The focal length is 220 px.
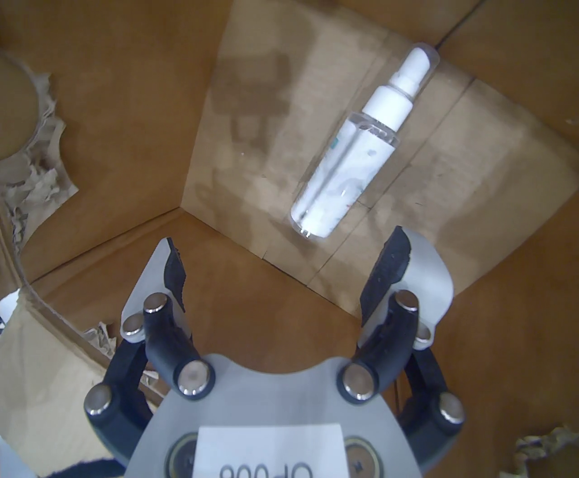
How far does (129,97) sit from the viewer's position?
0.132 metres

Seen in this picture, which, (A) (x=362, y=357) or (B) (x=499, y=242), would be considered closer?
(A) (x=362, y=357)

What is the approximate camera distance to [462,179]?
0.153 metres

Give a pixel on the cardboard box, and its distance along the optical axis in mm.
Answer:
(113,136), 137 mm

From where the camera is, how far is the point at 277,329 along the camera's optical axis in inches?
8.00

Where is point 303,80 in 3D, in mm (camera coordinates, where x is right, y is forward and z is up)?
(20, 161, 118)

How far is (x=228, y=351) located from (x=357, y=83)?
8.94 inches

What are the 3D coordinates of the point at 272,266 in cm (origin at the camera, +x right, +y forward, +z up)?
(-0.8, 25.4, -3.8)

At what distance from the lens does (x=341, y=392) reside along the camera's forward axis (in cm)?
5.5

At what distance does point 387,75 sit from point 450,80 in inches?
1.61

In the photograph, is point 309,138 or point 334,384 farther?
point 309,138

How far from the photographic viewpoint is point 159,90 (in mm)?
147

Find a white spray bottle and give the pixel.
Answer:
(347,168)

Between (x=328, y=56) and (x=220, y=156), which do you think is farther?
(x=220, y=156)

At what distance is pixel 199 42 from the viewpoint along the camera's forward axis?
0.150m

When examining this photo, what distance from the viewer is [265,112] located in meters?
0.181

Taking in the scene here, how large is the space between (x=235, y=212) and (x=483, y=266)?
0.238m

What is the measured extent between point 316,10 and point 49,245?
0.240 m

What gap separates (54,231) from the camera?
13.6cm
